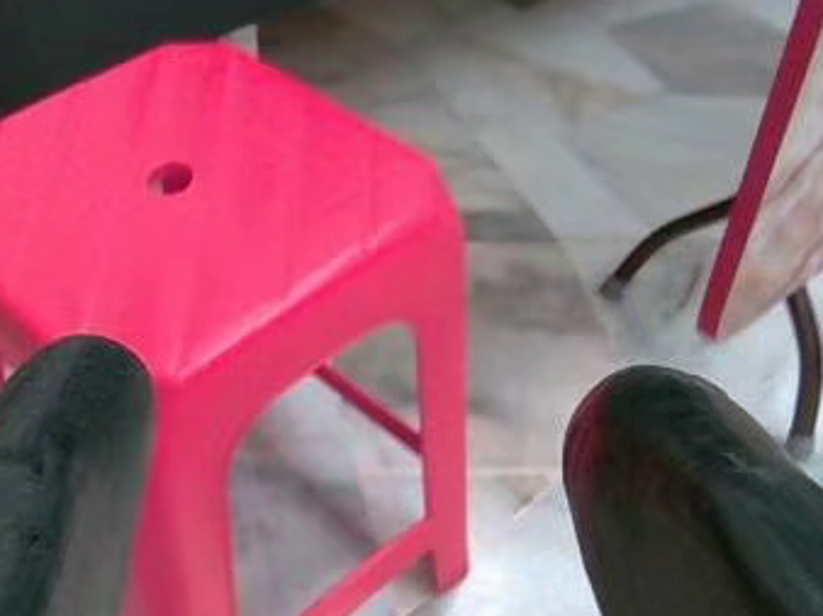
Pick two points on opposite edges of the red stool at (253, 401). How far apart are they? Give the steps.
Actual size ≈ 45.7 cm
Edges: (65, 93), (371, 593)
Apparent size = √((371 - 65)² + (593 - 93)²) = 586 px
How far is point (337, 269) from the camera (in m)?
0.567
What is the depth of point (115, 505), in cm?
8.9
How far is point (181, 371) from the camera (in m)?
0.525
